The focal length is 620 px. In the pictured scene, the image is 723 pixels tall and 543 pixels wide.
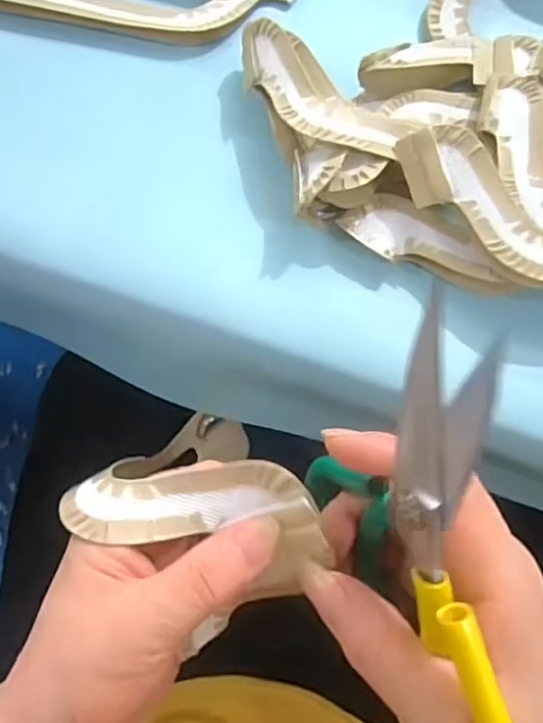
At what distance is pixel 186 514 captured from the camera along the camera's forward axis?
233mm

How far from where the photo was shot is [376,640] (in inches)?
8.14

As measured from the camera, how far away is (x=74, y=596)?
0.724 feet

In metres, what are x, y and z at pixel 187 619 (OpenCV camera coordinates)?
(-0.027, 0.083, 0.209)

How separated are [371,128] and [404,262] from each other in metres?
0.07

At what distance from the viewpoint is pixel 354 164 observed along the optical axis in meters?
0.32

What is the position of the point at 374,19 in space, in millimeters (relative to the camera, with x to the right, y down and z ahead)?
(65, -216, 378)

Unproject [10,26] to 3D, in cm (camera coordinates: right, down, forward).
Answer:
(-16.5, -21.1, 36.8)

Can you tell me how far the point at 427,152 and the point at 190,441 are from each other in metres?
0.24

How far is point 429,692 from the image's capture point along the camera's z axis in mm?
197

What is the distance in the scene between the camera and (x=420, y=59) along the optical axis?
0.34m

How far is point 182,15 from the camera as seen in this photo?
363mm

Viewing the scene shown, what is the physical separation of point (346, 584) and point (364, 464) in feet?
0.14

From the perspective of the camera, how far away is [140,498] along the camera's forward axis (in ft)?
0.77

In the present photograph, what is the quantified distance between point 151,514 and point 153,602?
0.03 meters

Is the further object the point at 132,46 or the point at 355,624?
the point at 132,46

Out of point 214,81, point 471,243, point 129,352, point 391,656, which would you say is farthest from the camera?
point 129,352

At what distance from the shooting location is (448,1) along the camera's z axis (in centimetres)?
36.8

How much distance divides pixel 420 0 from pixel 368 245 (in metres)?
0.18

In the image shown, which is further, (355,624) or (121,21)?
(121,21)

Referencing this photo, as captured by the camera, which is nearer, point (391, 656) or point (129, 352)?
point (391, 656)

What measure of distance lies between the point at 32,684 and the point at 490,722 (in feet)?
0.47

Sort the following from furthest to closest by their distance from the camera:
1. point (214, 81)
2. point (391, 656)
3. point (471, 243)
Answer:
point (214, 81)
point (471, 243)
point (391, 656)
